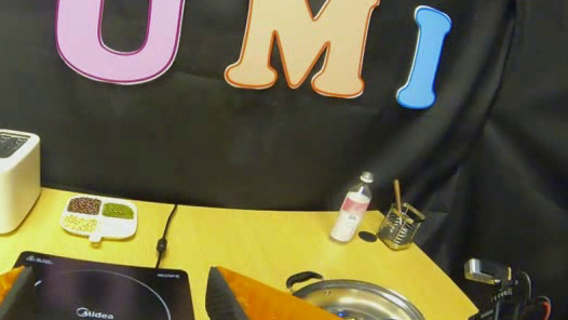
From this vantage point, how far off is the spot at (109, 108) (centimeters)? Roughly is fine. ~63 cm
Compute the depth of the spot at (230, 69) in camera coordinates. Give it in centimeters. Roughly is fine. ~67 cm
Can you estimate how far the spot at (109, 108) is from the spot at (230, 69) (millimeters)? ~268 mm
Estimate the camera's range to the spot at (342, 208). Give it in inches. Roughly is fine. ~31 in
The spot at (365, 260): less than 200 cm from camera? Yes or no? yes
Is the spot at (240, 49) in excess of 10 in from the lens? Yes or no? yes
